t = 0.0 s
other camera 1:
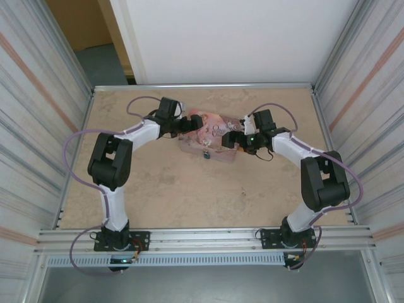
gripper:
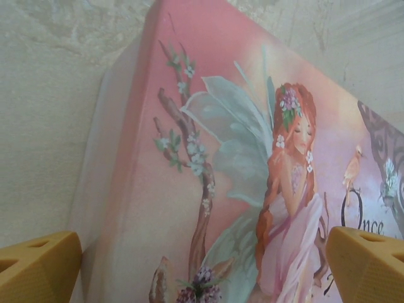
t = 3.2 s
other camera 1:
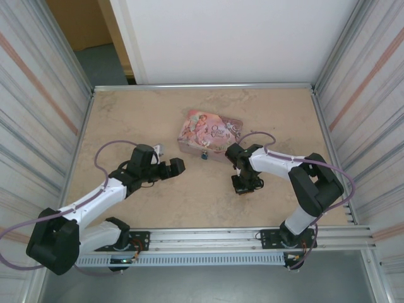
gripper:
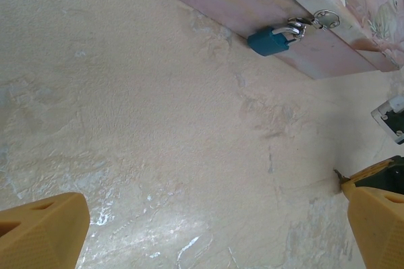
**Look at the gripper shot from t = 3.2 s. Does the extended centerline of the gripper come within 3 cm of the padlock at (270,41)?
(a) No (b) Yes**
(a)

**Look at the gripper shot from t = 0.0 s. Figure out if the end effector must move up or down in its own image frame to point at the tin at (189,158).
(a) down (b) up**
(b)

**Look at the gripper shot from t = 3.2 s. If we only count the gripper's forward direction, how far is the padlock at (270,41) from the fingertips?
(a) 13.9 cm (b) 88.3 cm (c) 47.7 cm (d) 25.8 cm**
(a)

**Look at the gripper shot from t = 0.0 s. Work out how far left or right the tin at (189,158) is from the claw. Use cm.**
Left by 0.4 cm

